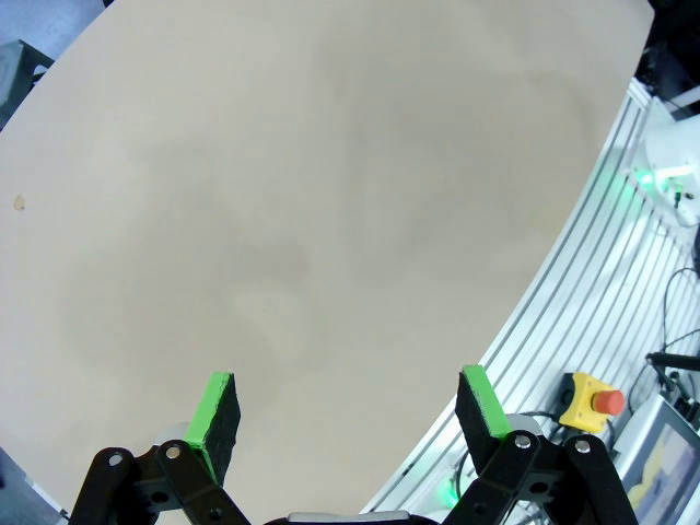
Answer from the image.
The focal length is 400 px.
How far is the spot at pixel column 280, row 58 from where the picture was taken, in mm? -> 370 millimetres
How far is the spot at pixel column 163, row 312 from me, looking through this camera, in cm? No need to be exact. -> 34 centimetres
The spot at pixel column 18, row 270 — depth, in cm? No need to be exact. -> 32 centimetres
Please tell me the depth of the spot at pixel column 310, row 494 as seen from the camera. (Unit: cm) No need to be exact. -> 35 centimetres
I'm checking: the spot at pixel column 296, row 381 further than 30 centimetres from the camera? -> yes
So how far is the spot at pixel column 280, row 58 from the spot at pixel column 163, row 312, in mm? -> 280 millimetres
